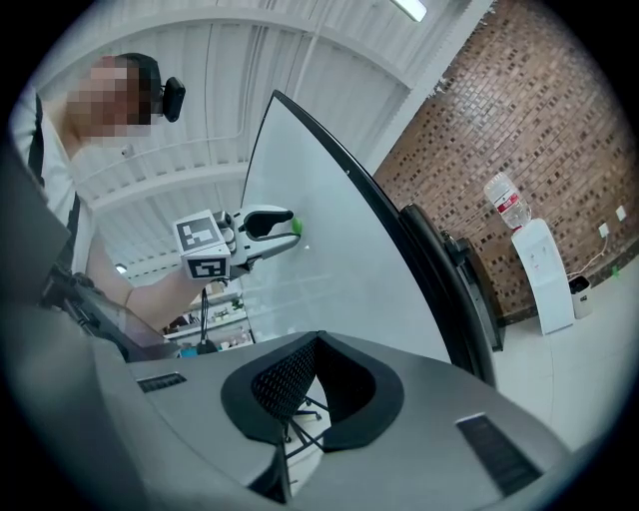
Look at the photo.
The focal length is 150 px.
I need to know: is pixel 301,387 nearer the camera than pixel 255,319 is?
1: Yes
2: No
1
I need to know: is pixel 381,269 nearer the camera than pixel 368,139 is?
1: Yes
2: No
1
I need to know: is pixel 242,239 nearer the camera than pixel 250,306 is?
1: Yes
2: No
1
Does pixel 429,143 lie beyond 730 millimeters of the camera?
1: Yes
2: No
1
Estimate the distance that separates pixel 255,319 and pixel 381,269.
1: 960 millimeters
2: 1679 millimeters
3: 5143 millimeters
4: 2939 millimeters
1
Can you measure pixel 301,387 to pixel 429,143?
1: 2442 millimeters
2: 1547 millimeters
1
